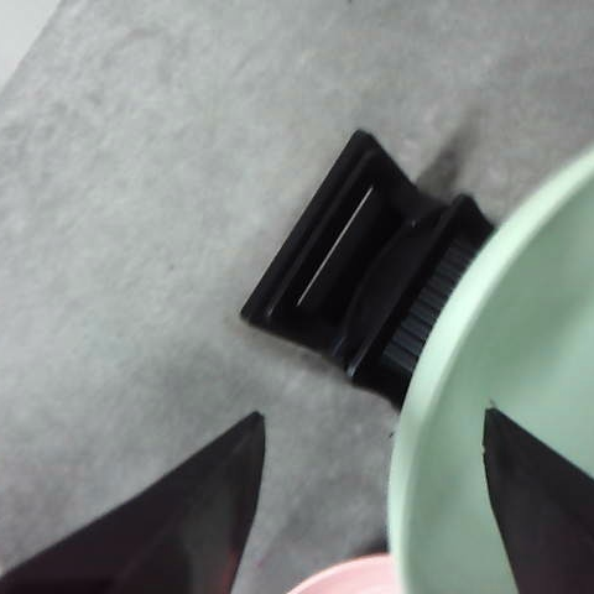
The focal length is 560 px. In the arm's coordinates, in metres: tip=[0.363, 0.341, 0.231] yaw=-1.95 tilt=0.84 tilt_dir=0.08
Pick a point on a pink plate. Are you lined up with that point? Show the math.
Pink plate: at (368, 574)
Where the gripper would land if lowered straight down: (404, 437)
Error right in the image ≈ -0.080 m
Error up in the image ≈ -0.047 m
Image right, in the arm's axes = (cos(yaw), sin(yaw)) = (cos(-1.95), sin(-1.95)) = (-0.370, -0.929)
Image up, in the arm's axes = (-sin(yaw), cos(yaw)) = (0.929, -0.370)
Move = error right × image right + error up × image up = -0.080 × (-0.370, -0.929) + (-0.047) × (0.929, -0.370) = (-0.014, 0.092) m
New position = tip + move = (0.363, 0.341) + (-0.014, 0.092) = (0.349, 0.433) m
Distance to move = √((-0.014)² + 0.092²) = 0.093 m
Lined up (within 0.02 m)? 0.093 ≥ 0.02, so no
